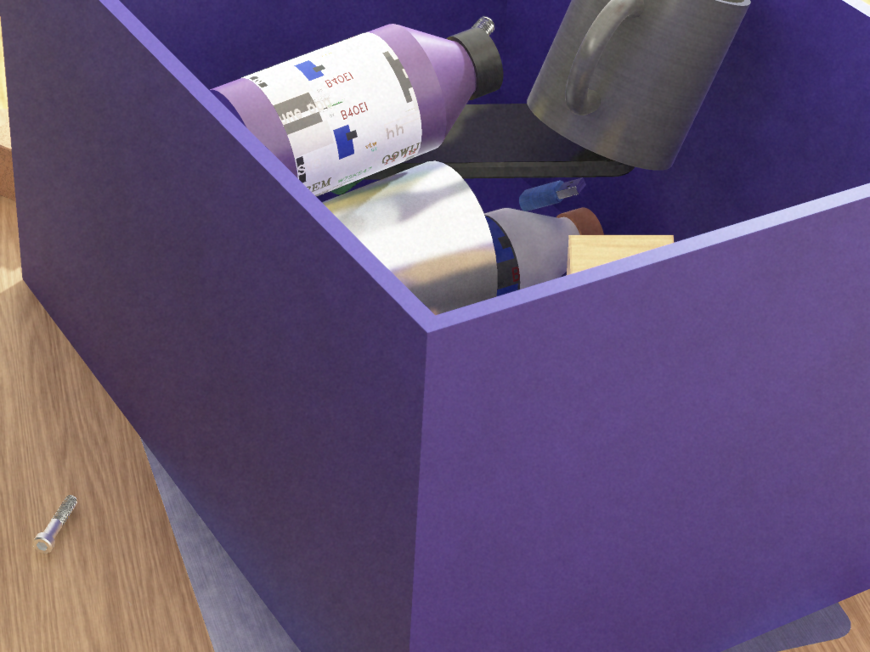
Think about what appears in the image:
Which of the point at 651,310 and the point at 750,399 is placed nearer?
the point at 651,310

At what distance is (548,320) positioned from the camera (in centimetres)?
69.2

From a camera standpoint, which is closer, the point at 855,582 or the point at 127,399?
the point at 855,582

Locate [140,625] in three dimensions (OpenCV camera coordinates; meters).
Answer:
(-0.126, 0.128, 0.858)

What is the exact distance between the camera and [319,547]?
79.9 centimetres

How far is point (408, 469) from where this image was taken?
706 mm

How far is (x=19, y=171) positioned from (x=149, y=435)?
0.17 meters

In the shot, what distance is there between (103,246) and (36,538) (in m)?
0.14

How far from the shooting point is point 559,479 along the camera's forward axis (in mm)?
741

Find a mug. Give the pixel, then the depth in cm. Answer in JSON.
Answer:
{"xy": [634, 74], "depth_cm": 88.4}

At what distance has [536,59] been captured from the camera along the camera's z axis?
3.674 feet

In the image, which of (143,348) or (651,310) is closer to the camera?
(651,310)

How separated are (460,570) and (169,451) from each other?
23.4 centimetres

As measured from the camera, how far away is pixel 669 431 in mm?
761

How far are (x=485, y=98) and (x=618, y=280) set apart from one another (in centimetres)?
47.5

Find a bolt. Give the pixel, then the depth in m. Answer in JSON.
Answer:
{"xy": [54, 525], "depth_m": 0.896}

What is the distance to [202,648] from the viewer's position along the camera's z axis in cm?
84.9

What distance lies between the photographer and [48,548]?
888 mm

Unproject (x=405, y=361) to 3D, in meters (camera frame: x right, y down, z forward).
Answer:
(-0.010, 0.012, 0.684)
